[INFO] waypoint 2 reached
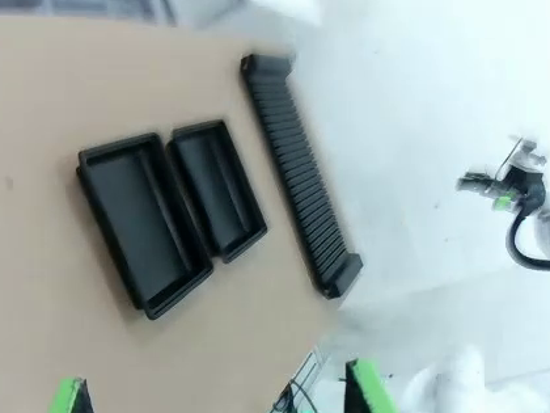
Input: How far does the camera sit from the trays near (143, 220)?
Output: approx. 0.54 meters
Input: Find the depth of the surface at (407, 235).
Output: approx. 2.01 meters
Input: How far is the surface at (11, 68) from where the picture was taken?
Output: approx. 0.42 meters
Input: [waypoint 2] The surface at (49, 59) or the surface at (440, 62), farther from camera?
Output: the surface at (440, 62)
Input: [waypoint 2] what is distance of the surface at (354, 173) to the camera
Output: approx. 2.07 meters
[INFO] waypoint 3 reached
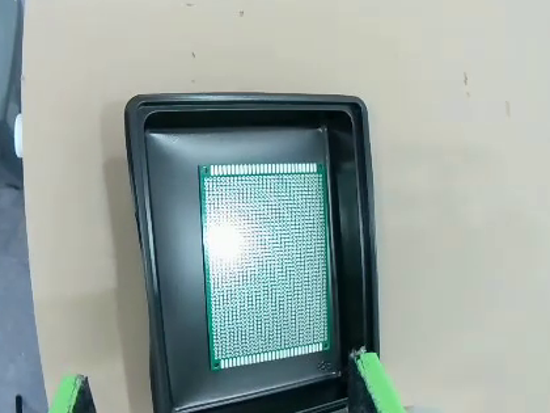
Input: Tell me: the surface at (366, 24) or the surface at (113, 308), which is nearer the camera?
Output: the surface at (113, 308)
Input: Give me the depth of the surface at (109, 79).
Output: approx. 0.25 meters
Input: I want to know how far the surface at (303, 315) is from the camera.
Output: approx. 0.29 meters
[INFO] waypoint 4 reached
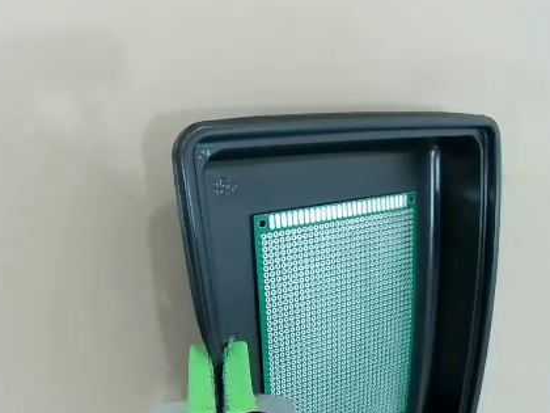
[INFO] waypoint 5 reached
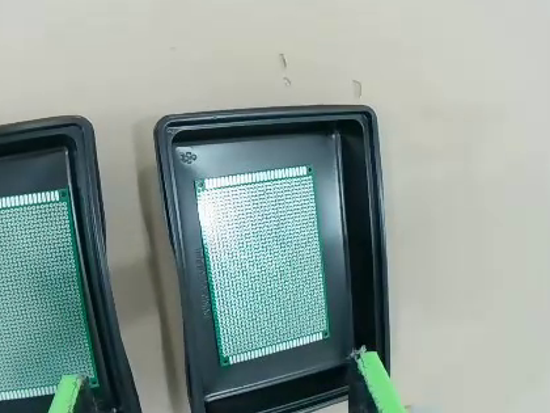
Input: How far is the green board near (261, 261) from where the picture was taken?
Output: approx. 0.30 meters
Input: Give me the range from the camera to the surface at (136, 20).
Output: approx. 0.26 meters
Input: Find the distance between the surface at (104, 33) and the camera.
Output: approx. 0.25 meters
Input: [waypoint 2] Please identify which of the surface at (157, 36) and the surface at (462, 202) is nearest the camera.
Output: the surface at (157, 36)
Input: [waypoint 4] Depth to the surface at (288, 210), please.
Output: approx. 0.17 meters
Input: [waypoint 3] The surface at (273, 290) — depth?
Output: approx. 0.28 meters
